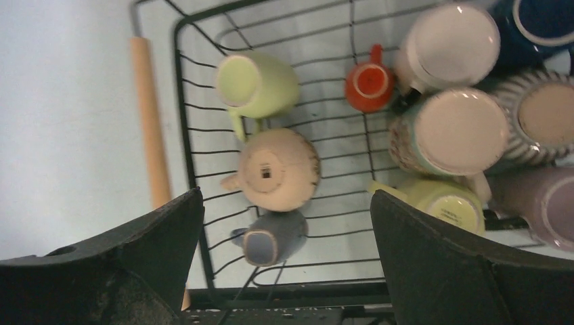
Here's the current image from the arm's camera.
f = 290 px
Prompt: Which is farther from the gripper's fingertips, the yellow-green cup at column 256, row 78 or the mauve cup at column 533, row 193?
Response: The mauve cup.

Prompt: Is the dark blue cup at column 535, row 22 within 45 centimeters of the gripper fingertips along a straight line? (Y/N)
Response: Y.

